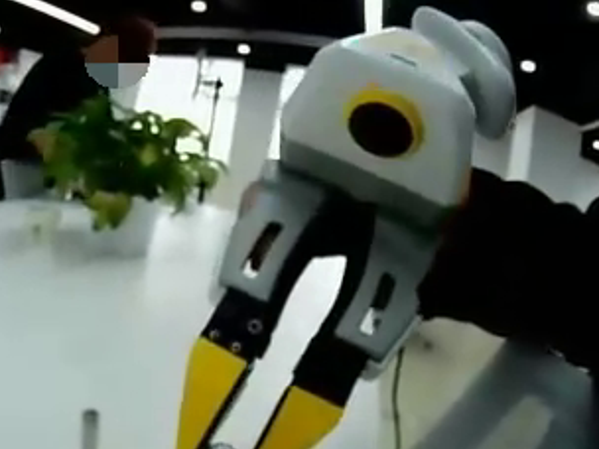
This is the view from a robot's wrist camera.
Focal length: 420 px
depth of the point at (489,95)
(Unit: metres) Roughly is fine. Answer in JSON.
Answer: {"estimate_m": 0.14}
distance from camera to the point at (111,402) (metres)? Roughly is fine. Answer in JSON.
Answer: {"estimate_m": 0.32}
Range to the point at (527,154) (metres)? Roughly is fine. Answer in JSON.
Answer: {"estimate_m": 4.19}
